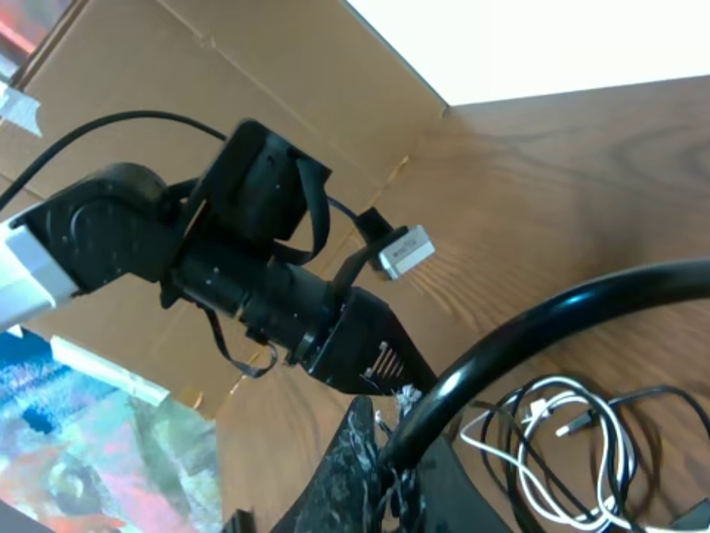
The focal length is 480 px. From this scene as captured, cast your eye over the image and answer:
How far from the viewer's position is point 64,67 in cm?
78.3

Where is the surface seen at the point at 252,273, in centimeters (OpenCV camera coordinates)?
(-6.6, 0.4, 31.6)

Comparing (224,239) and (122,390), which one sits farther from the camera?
(122,390)

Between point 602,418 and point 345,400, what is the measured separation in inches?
14.31

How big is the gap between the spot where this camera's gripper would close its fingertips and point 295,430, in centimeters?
65.2

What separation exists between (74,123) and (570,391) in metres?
0.839

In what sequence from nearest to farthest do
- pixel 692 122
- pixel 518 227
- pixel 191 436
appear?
1. pixel 692 122
2. pixel 518 227
3. pixel 191 436

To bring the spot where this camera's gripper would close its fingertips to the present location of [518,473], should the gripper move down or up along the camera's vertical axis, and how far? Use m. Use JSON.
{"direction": "down", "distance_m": 0.133}

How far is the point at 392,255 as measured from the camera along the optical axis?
33.9 cm

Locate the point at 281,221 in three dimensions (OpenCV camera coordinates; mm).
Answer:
(-47, -29, 312)

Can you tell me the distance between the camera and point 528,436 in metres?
0.391

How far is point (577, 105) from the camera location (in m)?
0.617

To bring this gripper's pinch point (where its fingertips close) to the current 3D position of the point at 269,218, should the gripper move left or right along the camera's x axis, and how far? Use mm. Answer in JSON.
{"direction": "left", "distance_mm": 58}

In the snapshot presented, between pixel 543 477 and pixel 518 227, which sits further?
pixel 518 227

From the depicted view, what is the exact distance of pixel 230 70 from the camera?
84.7cm

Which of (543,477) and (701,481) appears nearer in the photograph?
(701,481)

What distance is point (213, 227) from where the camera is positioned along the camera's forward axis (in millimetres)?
307

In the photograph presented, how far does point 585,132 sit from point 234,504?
0.708 m

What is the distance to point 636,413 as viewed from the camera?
1.094ft

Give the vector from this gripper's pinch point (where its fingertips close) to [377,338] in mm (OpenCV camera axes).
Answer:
(12, 14, 232)

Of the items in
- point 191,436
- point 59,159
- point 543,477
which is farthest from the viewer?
point 191,436

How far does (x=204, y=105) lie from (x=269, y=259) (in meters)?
0.631

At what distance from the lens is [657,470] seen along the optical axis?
30.3 centimetres

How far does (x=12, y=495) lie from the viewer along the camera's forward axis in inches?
37.20

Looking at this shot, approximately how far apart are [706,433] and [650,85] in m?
0.408

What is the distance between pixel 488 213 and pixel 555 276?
18.1 cm

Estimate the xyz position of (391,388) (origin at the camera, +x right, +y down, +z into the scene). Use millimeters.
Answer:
(26, 87, 344)
